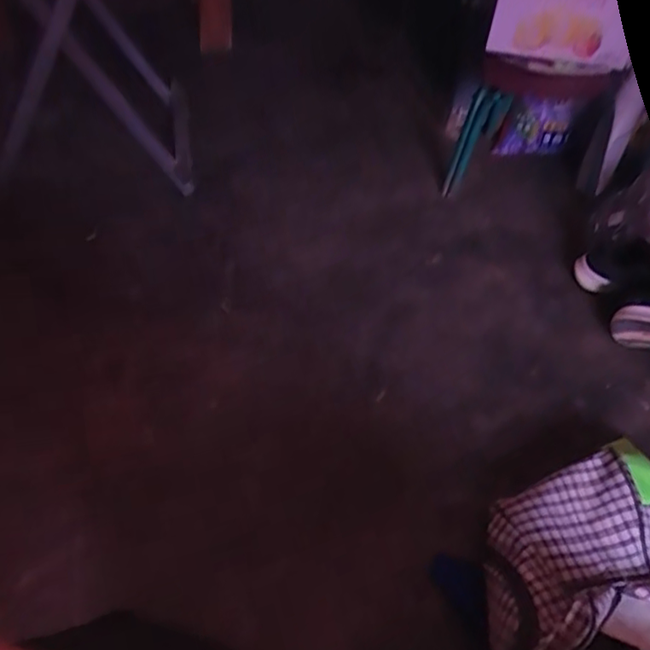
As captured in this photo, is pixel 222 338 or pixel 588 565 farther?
pixel 222 338

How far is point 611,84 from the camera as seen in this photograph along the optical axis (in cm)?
115.8

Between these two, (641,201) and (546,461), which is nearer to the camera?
(546,461)

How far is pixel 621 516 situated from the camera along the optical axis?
78.8 centimetres

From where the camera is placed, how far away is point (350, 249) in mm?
1049

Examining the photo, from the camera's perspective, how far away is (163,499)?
0.855 metres

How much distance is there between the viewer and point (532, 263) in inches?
45.63

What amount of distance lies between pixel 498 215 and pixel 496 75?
10.33 inches

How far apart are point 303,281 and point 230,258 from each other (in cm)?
12.2

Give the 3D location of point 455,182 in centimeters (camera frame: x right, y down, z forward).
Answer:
(25.2, -27.5, 120.6)

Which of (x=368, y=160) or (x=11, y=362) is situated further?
(x=368, y=160)

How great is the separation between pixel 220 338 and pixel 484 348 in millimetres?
419

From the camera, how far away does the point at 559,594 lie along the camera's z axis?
705 mm

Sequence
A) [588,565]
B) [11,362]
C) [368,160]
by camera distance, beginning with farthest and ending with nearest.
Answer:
[368,160]
[11,362]
[588,565]

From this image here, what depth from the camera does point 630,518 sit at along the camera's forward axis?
2.580ft

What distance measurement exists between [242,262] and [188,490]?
36.2 centimetres

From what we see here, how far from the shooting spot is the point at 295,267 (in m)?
1.020

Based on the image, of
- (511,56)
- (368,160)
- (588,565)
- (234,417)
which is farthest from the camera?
(368,160)

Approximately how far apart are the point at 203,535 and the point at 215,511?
0.034 metres

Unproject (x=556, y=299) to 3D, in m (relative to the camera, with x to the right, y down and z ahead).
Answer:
(0.414, -0.045, 1.113)

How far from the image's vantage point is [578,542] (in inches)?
30.19

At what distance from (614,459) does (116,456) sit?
68.2 centimetres

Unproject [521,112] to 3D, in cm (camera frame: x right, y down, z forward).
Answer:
(40.2, -43.6, 127.4)
